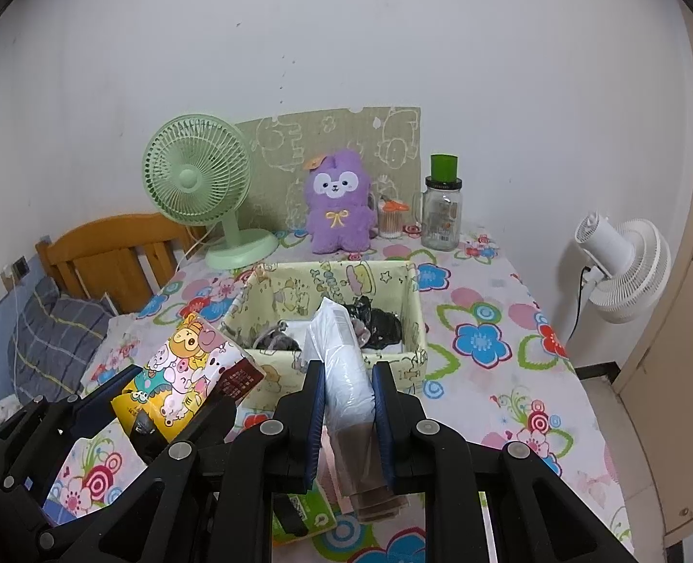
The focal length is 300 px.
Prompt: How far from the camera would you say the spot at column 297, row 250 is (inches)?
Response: ~24.5 in

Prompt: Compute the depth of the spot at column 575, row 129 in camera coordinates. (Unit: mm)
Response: ~506 mm

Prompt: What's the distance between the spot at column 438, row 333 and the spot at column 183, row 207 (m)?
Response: ~0.472 m

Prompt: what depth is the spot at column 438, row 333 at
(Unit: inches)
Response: ~14.9 in

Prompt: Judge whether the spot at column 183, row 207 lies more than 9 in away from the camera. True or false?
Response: true

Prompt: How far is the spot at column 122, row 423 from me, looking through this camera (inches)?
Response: ~3.9 in

